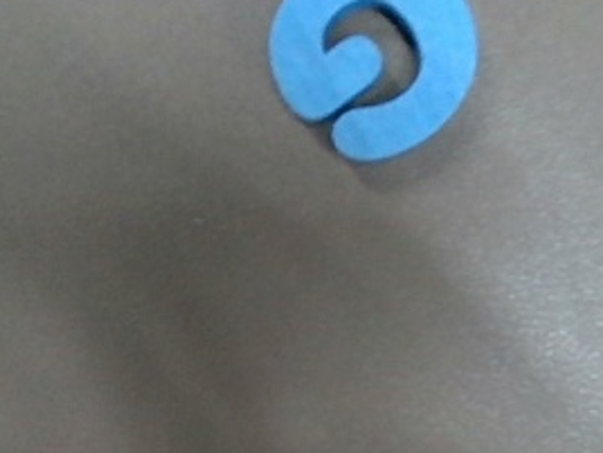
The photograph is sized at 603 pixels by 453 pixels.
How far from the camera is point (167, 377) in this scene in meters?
0.15

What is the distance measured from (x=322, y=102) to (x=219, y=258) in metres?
0.03

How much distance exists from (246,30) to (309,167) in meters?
0.02

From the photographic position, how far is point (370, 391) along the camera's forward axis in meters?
0.14

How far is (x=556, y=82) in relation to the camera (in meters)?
0.14

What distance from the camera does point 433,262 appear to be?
144 millimetres

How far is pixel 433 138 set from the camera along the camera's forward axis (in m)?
0.14

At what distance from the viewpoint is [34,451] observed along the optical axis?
14.8cm

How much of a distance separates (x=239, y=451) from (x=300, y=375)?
17mm

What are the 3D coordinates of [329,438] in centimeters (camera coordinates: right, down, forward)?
(0.5, 3.6, 14.5)

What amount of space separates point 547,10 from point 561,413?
6.6 cm

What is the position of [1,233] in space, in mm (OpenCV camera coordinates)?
(-50, 1, 149)

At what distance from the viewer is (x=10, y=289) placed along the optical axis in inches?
5.84

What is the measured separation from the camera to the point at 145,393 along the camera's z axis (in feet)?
0.48

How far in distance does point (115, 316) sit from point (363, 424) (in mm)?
46

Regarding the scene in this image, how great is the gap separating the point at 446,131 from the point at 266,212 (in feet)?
0.11

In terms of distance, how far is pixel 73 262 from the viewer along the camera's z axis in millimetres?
148

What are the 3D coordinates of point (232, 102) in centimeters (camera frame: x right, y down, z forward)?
(-1.1, -2.0, 14.7)
